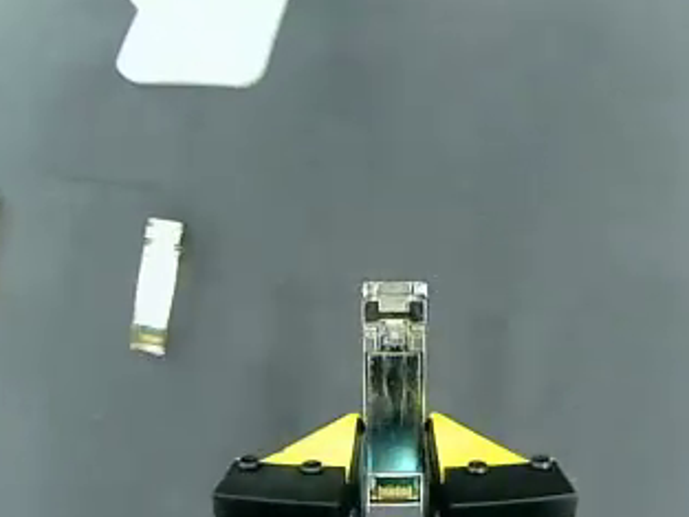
farther object (point (421, 449) | point (95, 135)): point (95, 135)
point (388, 300) depth from viewpoint: 10 cm
lens-to-point (498, 313) distance: 18 cm
point (373, 192) camera range: 19 cm
point (388, 300) → point (498, 313) length: 9 cm
point (599, 265) camera range: 18 cm
point (434, 172) observed depth: 19 cm
